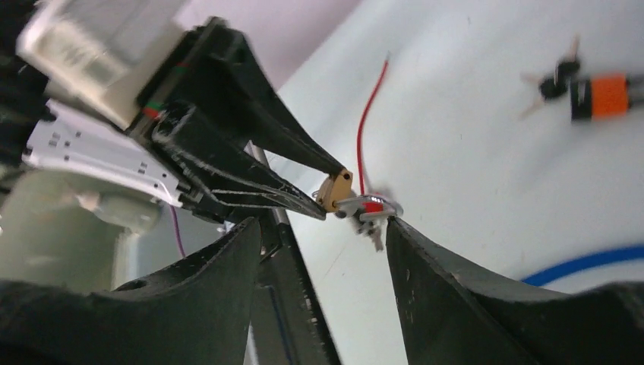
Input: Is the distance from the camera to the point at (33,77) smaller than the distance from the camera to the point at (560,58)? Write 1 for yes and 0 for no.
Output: 1
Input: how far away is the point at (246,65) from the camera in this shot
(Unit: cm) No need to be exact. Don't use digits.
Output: eighteen centimetres
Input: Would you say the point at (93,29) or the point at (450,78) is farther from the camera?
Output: the point at (450,78)
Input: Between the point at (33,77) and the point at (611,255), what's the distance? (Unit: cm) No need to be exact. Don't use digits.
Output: forty-five centimetres
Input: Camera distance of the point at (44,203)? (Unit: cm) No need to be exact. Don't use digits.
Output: seventy-three centimetres
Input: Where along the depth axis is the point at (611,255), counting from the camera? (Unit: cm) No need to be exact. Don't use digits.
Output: twenty-eight centimetres
